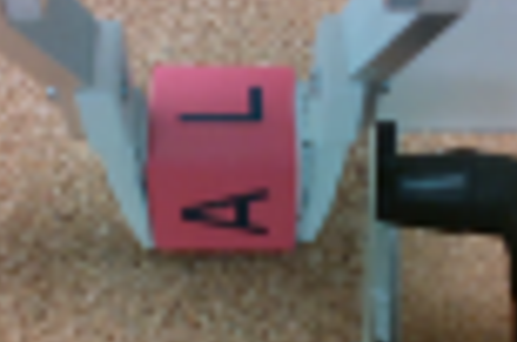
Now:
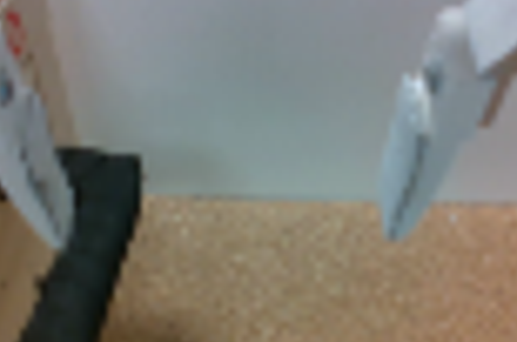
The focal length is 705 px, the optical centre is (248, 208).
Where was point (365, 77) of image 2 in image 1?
out of view
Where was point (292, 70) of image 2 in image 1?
out of view
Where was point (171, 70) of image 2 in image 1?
out of view
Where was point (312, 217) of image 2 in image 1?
out of view
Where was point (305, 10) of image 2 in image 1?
out of view
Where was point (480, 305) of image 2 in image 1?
out of view
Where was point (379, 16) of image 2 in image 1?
out of view
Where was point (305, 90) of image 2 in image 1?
out of view
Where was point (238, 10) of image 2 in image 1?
out of view
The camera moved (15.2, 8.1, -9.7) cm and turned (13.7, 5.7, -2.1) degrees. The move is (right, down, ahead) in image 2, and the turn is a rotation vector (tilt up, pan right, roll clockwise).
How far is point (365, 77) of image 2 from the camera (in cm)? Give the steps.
In image 1: out of view, so can't triangulate
Depth ~ 51.4 cm
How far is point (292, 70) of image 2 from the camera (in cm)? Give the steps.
In image 1: out of view, so can't triangulate
Depth ~ 51.6 cm
